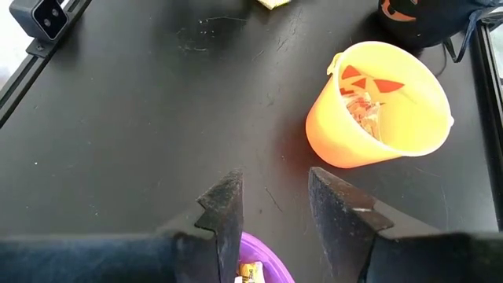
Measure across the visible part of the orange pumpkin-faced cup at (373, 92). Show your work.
Physical size ≈ 13.9 cm
Edge pixels: (365, 42), (385, 159)
Apparent size = √((385 - 365)² + (159 - 42)²) = 119 px
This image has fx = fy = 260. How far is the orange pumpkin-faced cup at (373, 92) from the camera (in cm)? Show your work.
Distance from the camera = focal length · physical size / apparent size = 260 · 13.9 / 119 = 30.4 cm
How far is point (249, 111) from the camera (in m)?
0.362
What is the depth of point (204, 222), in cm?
6.3
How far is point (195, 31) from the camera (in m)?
0.391
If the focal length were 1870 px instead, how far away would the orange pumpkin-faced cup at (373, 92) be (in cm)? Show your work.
Distance from the camera = focal length · physical size / apparent size = 1870 · 13.9 / 119 = 218.4 cm
